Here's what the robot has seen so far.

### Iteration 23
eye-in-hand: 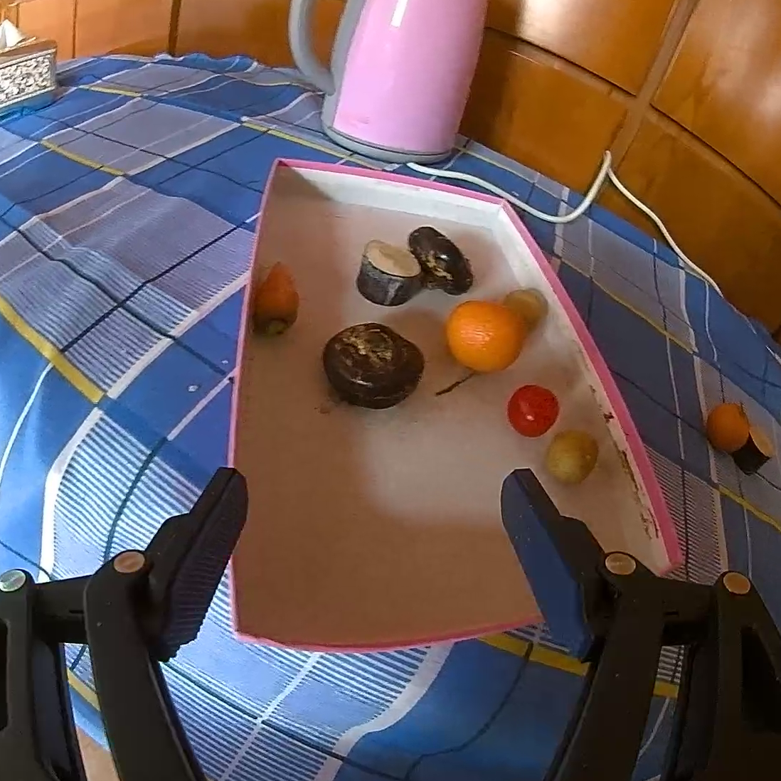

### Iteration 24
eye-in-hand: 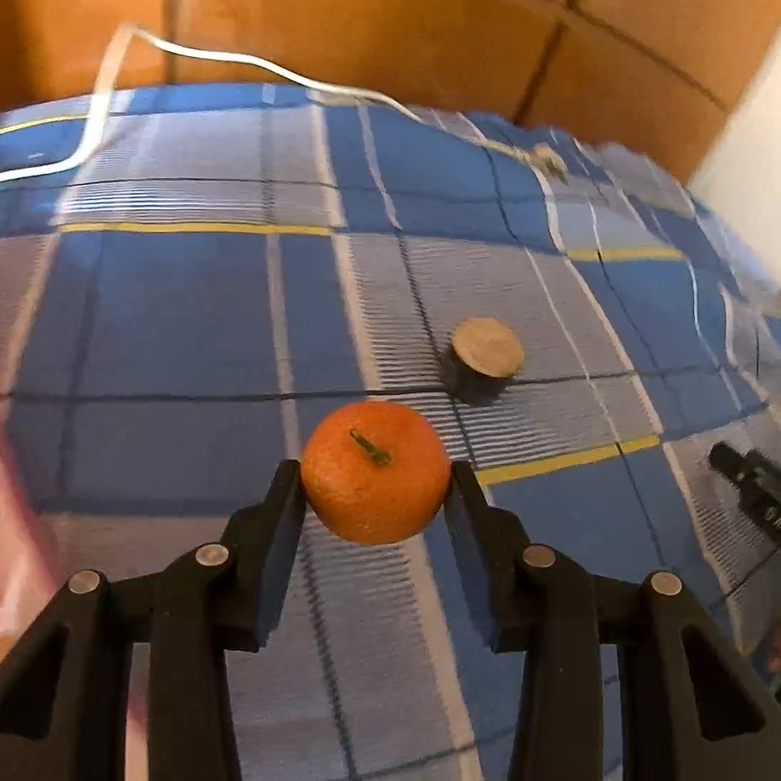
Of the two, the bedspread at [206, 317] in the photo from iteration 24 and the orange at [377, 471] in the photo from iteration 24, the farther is the bedspread.
